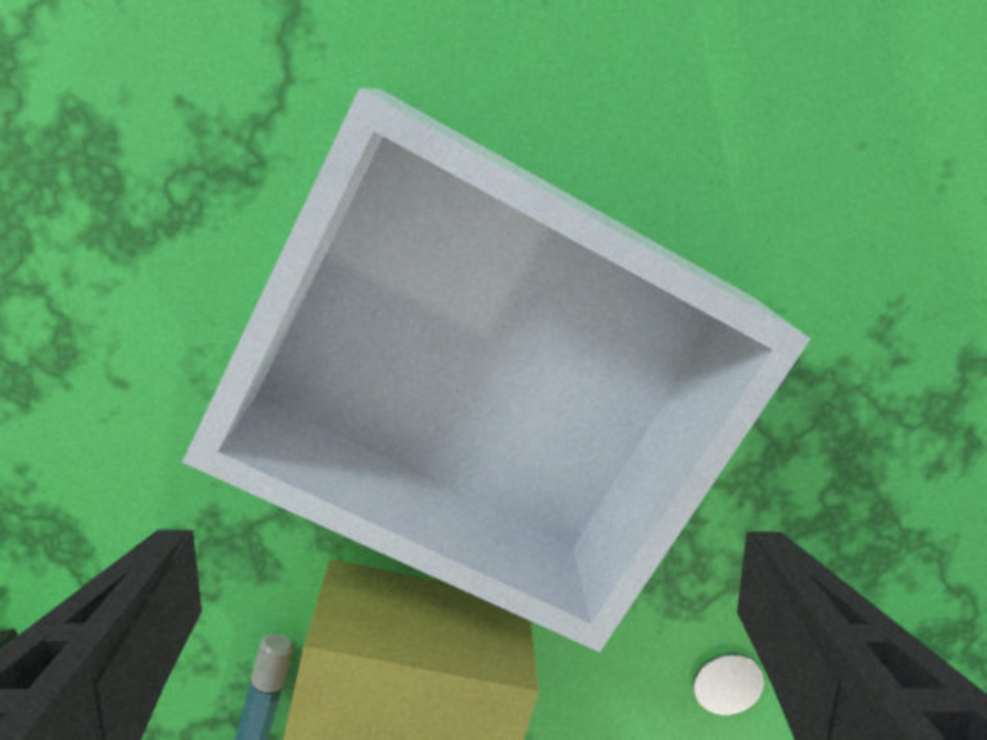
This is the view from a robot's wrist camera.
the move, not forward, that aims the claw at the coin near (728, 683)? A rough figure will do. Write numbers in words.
eight centimetres to the right / eleven centimetres down

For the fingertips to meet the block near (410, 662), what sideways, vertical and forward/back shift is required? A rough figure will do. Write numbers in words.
two centimetres to the left / seven centimetres down / seven centimetres forward

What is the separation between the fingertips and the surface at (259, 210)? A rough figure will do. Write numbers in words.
thirteen centimetres

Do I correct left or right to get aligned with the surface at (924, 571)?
right

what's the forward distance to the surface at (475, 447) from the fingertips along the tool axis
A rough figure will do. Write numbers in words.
eleven centimetres

